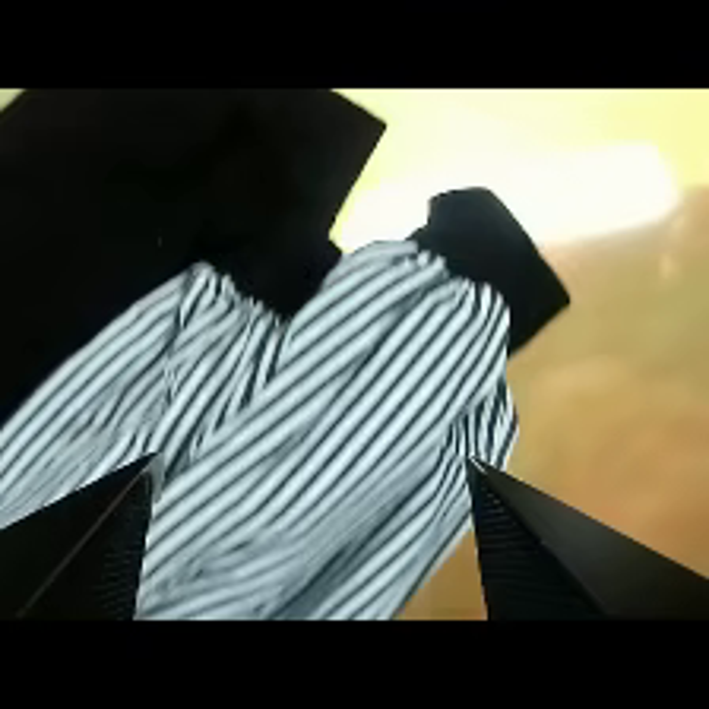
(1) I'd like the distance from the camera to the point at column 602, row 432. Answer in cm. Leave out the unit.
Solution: 38
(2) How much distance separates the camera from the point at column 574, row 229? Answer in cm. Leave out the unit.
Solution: 37
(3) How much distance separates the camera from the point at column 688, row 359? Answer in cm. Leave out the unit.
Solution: 37
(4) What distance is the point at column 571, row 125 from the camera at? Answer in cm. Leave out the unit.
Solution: 36
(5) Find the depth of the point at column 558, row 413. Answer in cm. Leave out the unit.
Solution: 38
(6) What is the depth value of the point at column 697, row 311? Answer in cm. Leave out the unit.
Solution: 37
